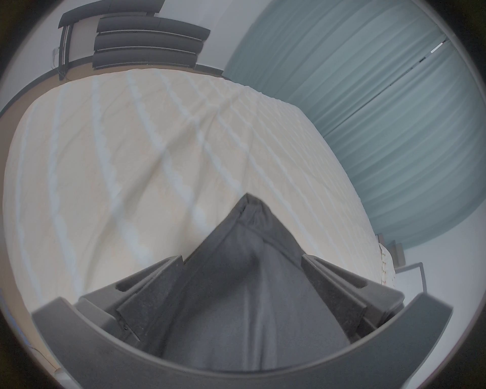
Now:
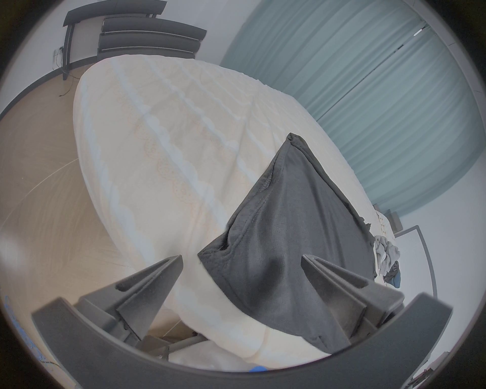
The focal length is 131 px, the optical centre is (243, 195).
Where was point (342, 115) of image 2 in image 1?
[353, 132]
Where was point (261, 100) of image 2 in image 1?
[221, 123]
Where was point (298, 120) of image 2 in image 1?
[292, 146]
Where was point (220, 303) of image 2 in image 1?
out of view
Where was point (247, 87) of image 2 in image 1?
[208, 101]
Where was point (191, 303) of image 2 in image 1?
out of view
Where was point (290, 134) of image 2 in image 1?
[249, 195]
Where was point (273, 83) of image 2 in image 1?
[278, 91]
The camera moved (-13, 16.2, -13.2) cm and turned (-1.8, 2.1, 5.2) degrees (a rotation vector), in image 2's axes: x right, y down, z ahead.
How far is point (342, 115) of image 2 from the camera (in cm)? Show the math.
Same point in image 1: (353, 132)
Lens distortion: too large to triangulate
Estimated depth ≈ 104.8 cm
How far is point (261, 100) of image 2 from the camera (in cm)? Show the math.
Same point in image 1: (221, 123)
Lens distortion: too large to triangulate
Estimated depth ≈ 38.2 cm
